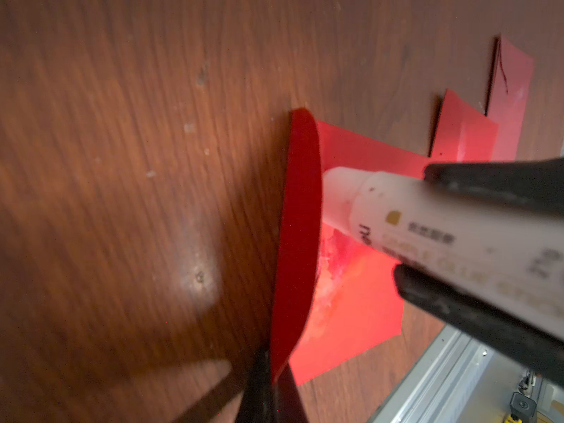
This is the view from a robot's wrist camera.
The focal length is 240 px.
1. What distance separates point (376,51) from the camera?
110 millimeters.
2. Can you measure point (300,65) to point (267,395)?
100 millimeters.
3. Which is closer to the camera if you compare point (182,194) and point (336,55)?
Point (182,194).
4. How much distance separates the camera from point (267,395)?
66 millimeters.
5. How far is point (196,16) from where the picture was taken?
64 millimeters.
